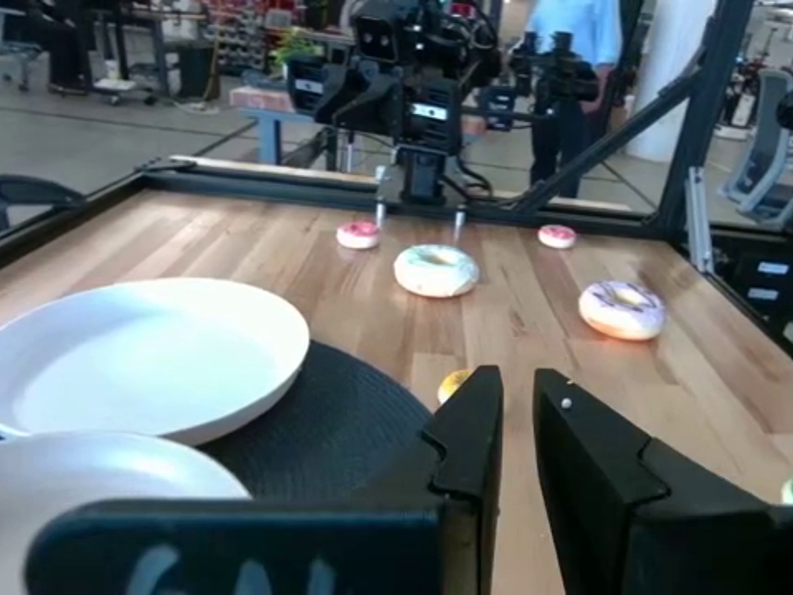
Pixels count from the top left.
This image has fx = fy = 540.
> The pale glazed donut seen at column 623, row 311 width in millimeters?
81
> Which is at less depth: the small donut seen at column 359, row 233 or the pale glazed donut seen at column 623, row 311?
pale glazed donut
